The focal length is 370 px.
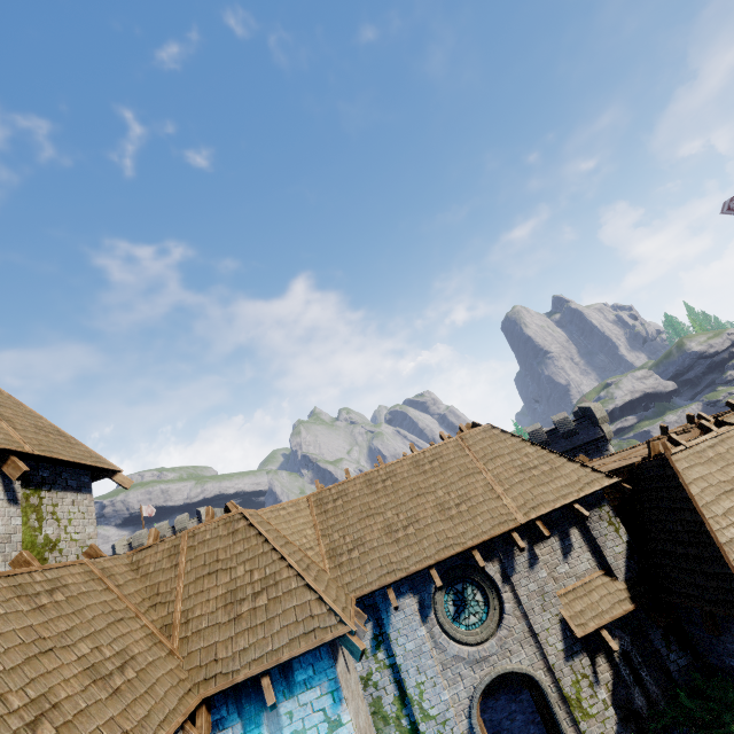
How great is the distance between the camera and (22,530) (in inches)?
336

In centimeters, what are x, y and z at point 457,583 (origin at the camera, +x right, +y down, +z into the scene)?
(266, 639, 1084)

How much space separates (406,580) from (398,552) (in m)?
0.76

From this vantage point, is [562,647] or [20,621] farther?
[562,647]

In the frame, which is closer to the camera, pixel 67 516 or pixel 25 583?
pixel 25 583

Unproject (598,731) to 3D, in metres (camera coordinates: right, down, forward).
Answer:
(5.90, 9.29, 9.37)

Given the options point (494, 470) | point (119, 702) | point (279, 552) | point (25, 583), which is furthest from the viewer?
point (494, 470)

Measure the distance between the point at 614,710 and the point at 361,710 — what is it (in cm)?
679

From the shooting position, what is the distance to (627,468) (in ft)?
40.4

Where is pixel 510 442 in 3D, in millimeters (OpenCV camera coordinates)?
(5200, 2714, 13258)

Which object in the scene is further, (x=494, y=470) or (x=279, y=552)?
(x=494, y=470)

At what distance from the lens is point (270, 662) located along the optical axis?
23.2 ft

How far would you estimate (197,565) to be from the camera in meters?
8.94

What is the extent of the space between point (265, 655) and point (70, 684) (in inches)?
125

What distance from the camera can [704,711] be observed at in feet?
28.4

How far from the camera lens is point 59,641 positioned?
5777mm

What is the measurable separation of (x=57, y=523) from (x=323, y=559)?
7.14m

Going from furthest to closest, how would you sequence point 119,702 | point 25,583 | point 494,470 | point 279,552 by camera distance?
1. point 494,470
2. point 279,552
3. point 25,583
4. point 119,702

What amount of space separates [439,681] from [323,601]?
187 inches

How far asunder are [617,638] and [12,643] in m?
13.5

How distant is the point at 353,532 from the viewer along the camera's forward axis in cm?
1157

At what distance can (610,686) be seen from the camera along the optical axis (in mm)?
9875

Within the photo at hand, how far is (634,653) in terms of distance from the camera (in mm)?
10055
